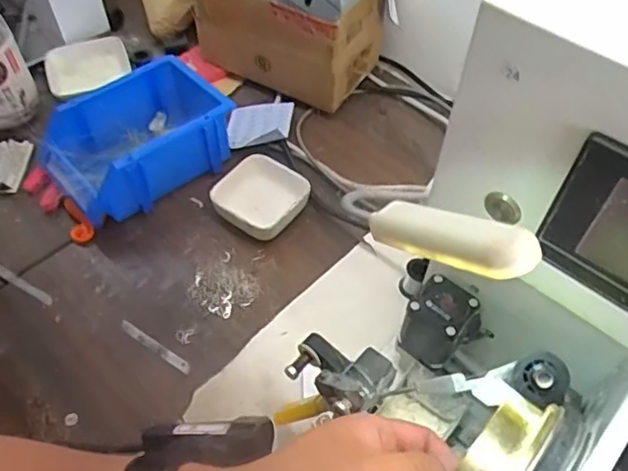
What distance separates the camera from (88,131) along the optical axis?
2.037 feet

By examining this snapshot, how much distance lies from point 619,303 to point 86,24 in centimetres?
70.4

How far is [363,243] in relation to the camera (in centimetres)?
60.5

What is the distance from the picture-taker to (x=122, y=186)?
578 millimetres

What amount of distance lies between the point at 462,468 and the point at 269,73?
559 millimetres

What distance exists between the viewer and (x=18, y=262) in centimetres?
58.3

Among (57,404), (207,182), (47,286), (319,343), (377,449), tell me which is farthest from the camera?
(207,182)

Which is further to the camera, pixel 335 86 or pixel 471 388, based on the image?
pixel 335 86

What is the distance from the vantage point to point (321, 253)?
1.962 feet

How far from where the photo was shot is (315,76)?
2.350 ft

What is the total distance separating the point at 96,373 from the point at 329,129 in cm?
39.3

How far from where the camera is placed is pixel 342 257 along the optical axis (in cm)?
59.5

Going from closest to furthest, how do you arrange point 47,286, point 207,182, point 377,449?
point 377,449 < point 47,286 < point 207,182

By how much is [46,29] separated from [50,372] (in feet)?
1.466

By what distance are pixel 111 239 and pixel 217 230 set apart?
0.345 feet

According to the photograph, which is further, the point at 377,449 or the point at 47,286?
the point at 47,286

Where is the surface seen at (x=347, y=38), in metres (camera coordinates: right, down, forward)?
(0.037, -0.221, 0.661)

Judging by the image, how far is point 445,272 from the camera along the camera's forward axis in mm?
455

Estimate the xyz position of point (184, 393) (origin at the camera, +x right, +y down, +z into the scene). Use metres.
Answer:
(-0.110, 0.134, 0.503)

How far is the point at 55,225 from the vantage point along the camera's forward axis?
1.995 feet

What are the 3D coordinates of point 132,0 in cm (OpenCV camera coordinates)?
(-24.1, -31.2, 78.3)

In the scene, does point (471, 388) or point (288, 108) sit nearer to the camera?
point (471, 388)

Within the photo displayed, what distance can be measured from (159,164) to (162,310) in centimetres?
15.8
